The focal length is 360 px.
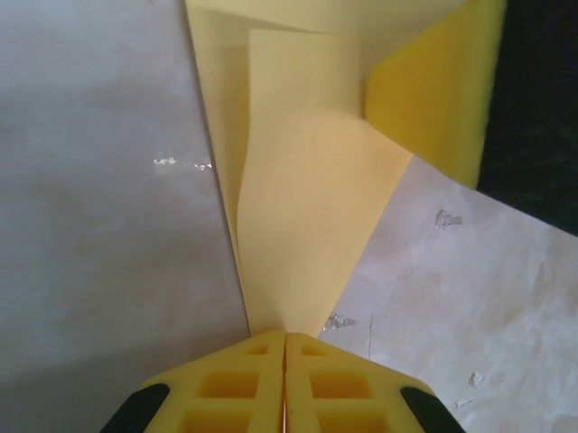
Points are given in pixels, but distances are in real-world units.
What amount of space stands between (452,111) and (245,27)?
48 mm

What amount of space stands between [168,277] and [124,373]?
0.074ft

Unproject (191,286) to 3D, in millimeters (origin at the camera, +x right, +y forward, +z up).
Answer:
(-21, 81, -15)

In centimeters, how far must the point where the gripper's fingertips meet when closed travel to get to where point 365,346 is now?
3.0

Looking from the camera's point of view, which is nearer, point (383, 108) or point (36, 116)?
point (36, 116)

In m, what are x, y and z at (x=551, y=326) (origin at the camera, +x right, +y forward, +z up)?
(0.129, 0.169, -0.051)

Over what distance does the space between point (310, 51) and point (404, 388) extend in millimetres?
77

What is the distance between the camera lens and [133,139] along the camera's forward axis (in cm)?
7.1

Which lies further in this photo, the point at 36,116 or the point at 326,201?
the point at 326,201

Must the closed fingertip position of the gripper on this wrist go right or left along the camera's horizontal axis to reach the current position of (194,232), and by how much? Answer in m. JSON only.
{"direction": "left", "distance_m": 0.021}

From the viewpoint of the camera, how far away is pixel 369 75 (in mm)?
95

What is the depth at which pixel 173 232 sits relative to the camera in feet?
0.25

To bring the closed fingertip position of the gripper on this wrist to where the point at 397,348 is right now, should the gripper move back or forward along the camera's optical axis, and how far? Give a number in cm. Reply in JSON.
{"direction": "forward", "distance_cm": 2.4}

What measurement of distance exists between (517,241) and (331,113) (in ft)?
0.35

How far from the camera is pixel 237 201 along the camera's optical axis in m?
0.08

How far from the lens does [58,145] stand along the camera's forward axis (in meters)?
0.07

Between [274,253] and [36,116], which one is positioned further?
[274,253]

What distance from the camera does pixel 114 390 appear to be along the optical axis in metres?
0.07

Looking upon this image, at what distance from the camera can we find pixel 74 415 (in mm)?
72

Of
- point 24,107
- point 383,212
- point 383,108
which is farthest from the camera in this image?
point 383,212

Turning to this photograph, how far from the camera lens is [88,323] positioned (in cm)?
7.1

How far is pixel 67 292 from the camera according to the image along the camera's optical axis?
69 millimetres

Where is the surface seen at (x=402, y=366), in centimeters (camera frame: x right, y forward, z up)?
(4.0, 12.0, -5.0)

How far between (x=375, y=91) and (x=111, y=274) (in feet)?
0.25

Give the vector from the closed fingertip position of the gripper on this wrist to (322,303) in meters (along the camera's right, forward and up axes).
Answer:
(0.010, 0.006, 0.011)

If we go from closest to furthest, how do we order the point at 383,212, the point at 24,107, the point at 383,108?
the point at 24,107 → the point at 383,108 → the point at 383,212

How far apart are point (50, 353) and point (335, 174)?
76mm
